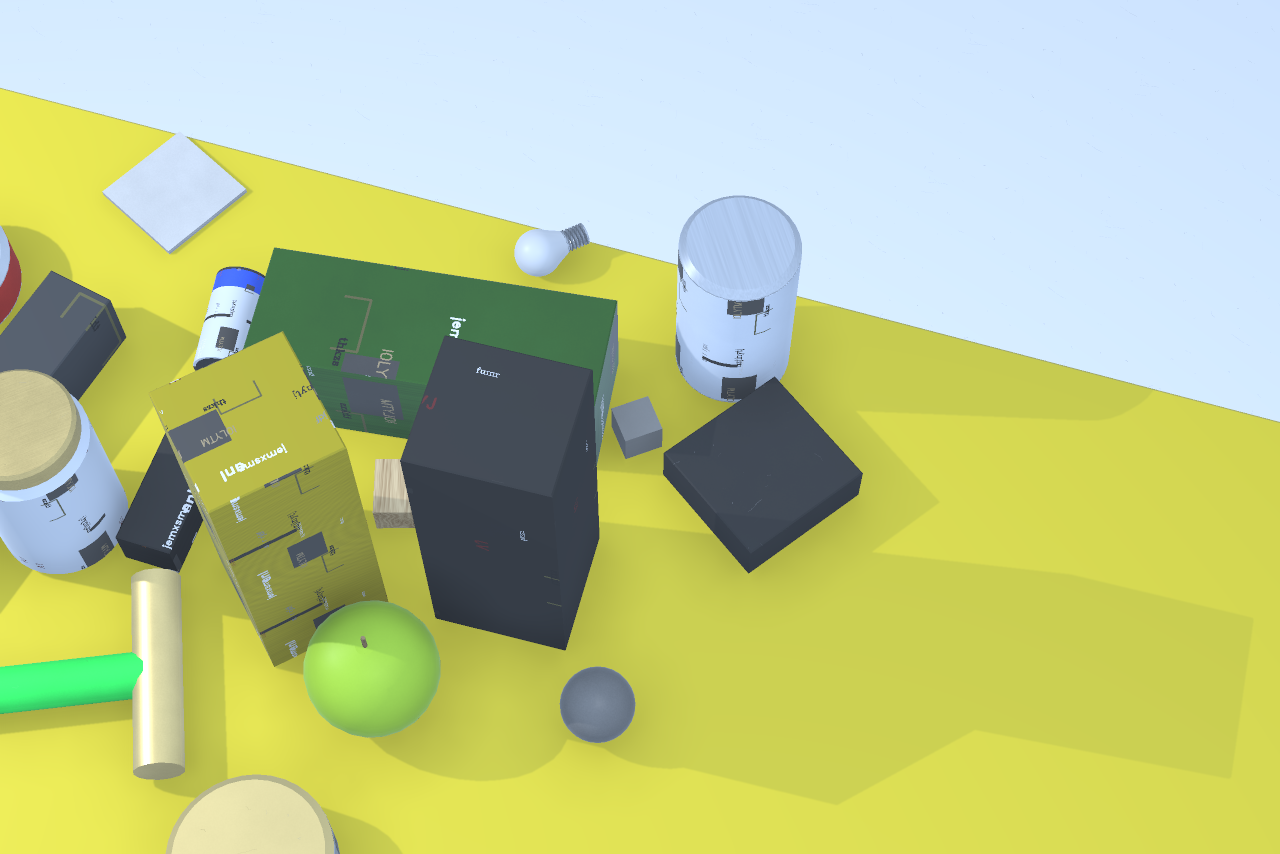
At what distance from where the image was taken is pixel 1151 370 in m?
2.30

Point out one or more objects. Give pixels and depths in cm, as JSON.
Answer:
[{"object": "battery", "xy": [228, 314], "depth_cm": 120.9}, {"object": "cube", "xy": [636, 427], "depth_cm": 118.8}]

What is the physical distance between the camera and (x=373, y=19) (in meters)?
2.52

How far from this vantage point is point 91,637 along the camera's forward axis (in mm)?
1153

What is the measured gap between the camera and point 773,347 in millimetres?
1173

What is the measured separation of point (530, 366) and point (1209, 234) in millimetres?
1548

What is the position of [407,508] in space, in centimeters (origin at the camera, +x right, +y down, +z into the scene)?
(-12.8, 4.5, 116.6)

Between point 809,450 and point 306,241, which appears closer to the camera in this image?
point 809,450

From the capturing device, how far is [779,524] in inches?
45.38

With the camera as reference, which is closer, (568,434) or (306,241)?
(568,434)

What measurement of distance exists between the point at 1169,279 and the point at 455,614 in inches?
55.76

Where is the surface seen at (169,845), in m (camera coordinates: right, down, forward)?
(-0.237, 0.211, 1.067)

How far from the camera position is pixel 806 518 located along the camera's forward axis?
1163 mm

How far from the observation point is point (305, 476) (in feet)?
3.24

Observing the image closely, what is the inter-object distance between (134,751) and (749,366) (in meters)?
0.39

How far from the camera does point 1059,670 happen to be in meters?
1.14

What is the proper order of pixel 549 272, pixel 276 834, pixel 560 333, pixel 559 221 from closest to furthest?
1. pixel 276 834
2. pixel 560 333
3. pixel 549 272
4. pixel 559 221

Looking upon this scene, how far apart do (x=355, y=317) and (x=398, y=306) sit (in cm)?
2.4
